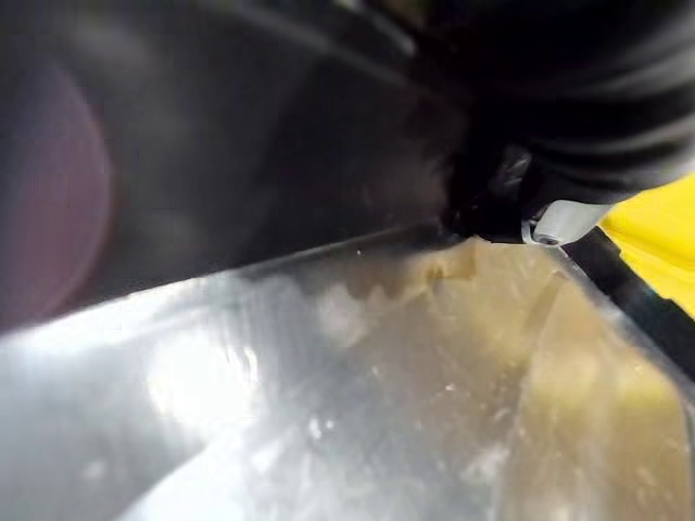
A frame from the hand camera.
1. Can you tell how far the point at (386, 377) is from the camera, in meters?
0.08 m
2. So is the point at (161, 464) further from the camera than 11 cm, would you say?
no
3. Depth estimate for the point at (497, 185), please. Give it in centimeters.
11 cm
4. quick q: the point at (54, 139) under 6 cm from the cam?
yes
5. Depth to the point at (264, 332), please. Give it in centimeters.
7 cm
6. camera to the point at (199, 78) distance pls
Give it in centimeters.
5 cm
